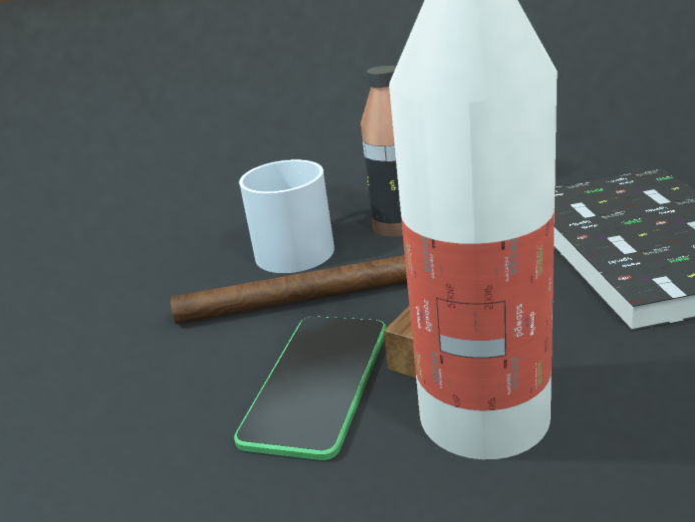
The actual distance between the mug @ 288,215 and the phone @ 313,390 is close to 0.20 meters.
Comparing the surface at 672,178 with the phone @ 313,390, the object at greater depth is the surface at 672,178.
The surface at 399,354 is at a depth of 0.53 meters.
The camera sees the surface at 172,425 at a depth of 0.52 meters.
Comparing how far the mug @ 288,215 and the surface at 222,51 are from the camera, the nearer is the mug @ 288,215.
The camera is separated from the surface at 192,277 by 0.71 meters.
